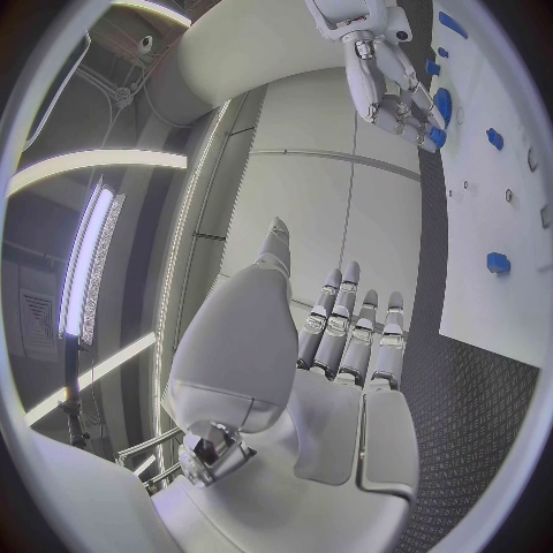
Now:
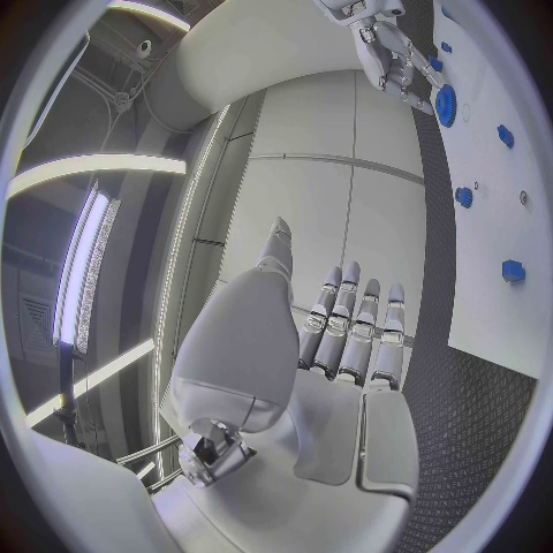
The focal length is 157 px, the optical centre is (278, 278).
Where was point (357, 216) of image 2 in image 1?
[357, 212]
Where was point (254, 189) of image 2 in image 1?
[254, 184]
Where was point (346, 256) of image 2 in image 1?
[345, 249]
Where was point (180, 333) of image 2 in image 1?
[181, 327]
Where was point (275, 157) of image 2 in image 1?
[276, 152]
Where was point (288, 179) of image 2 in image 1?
[289, 174]
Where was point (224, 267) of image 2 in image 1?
[225, 262]
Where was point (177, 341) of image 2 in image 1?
[179, 334]
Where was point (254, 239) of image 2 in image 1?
[254, 233]
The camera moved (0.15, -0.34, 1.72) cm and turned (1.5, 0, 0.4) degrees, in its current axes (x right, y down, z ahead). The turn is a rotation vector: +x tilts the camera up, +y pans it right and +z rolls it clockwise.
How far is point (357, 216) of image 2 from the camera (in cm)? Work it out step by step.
Match in image 1: (357, 212)
Lens distortion: too large to triangulate
Depth ≈ 80.8 cm
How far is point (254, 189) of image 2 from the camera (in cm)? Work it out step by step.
Match in image 1: (254, 184)
Lens distortion: too large to triangulate
Depth ≈ 112.2 cm
